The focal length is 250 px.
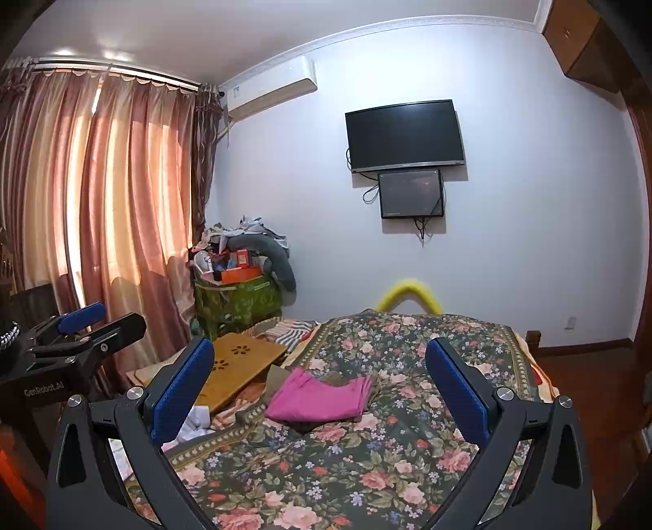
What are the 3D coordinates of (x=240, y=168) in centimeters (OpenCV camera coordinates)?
(-69.0, -89.0, 201.1)

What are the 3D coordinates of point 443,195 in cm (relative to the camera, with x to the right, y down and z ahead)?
(75.9, -46.1, 136.1)

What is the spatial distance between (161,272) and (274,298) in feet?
2.945

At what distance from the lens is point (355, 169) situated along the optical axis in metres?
1.515

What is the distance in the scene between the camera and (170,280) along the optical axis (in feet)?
5.592

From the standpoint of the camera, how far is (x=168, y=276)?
1638mm

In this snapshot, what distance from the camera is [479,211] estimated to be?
1282mm

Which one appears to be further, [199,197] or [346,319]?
[199,197]

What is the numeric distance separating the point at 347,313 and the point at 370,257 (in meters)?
0.454

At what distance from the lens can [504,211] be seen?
3.948 feet

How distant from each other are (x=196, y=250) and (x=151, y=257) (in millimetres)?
440

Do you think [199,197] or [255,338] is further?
[199,197]

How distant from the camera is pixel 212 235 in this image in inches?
77.93

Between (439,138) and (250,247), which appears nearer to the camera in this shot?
(439,138)

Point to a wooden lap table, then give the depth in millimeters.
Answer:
[241,363], 862 millimeters

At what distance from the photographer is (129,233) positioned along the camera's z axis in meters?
1.359

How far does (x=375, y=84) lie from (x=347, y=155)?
591mm

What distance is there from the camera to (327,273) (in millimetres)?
1831
